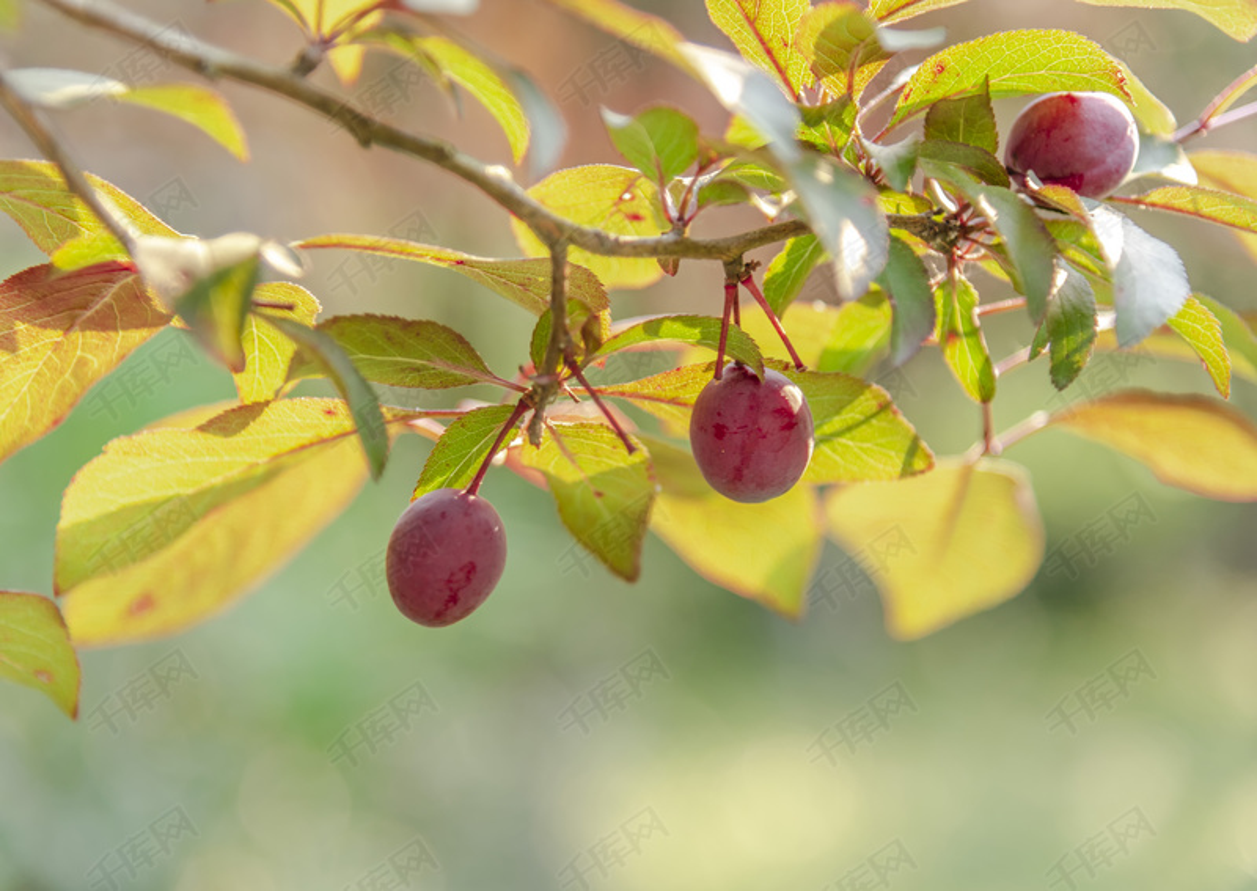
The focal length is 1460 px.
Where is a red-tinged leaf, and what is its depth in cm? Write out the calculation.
Location: (483, 269)
Edges: (297, 244), (605, 297)
Span in the image = sqrt((605 - 297)^2 + (297 - 244)^2) = 313 px
Actual span: about 5.6 cm
Distance from the camera = focal length * actual span / span in the image = 1460 * 5.6 / 313 = 26.1 cm
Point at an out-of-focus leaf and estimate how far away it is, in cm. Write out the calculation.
Location: (198, 516)
Edges: (60, 591), (403, 418)
Span in the image = sqrt((403 - 60)^2 + (591 - 418)^2) = 384 px
Actual span: about 7.7 cm
Distance from the camera = focal length * actual span / span in the image = 1460 * 7.7 / 384 = 29.3 cm
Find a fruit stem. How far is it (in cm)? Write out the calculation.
Location: (497, 445)
Edges: (469, 494), (525, 399)
Span in the image = sqrt((525 - 469)^2 + (494 - 399)^2) = 110 px
Actual span: about 2.0 cm
Distance from the camera = focal length * actual span / span in the image = 1460 * 2.0 / 110 = 26.5 cm
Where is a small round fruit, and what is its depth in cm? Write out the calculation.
Location: (445, 557)
Edges: (418, 623), (470, 495)
Span in the image = sqrt((470 - 418)^2 + (623 - 495)^2) = 138 px
Actual span: about 2.5 cm
Distance from the camera = focal length * actual span / span in the image = 1460 * 2.5 / 138 = 26.4 cm
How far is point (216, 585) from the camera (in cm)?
34.2
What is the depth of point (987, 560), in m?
0.39
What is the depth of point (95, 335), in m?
0.27
